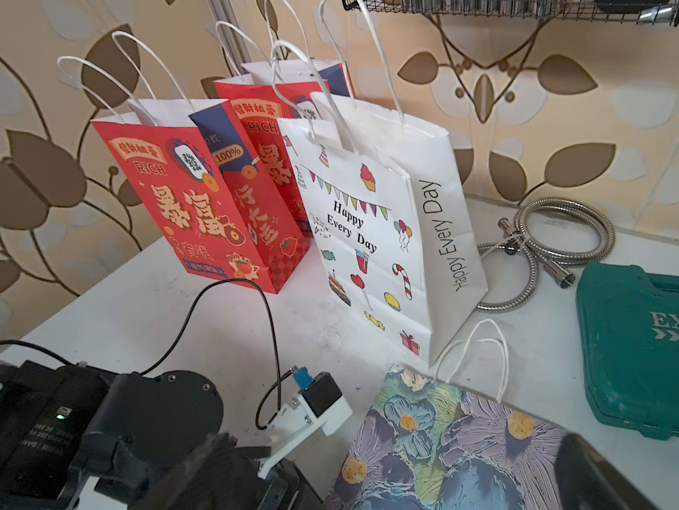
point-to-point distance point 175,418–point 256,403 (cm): 22.8
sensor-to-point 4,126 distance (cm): 65.3
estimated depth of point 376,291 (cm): 40.0
